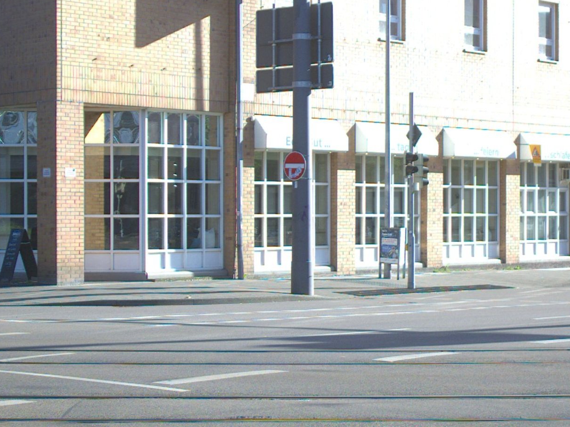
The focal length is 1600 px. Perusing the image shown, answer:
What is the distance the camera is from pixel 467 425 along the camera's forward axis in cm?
1149

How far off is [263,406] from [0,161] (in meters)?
24.2

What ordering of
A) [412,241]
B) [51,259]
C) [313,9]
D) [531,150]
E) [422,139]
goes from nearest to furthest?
[313,9] → [51,259] → [412,241] → [422,139] → [531,150]

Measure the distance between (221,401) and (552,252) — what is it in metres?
36.0

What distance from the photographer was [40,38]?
34534 millimetres

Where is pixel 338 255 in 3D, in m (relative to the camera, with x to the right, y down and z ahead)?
(1.35, 1.06, 40.52)

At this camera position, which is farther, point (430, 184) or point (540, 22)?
point (540, 22)

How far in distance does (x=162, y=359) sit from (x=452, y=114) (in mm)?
28133

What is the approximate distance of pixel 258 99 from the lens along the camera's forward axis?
124 feet

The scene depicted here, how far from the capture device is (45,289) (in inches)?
1285

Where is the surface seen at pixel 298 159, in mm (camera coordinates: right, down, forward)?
(334, -1331, 39461)

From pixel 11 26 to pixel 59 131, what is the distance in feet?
10.0

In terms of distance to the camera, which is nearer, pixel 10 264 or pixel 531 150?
pixel 10 264

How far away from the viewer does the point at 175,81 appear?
35993 millimetres

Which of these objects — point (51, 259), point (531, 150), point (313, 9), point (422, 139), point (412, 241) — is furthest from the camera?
point (531, 150)

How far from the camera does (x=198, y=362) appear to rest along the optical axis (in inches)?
638

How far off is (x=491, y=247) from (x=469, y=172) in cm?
290

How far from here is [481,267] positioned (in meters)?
44.6

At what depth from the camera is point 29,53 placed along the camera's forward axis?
34889 millimetres

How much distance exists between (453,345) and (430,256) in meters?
25.4

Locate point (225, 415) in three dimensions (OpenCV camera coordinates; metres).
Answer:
(-0.45, 1.50, 12.01)

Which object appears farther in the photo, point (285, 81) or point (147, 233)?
point (147, 233)

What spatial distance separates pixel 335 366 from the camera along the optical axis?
1585cm
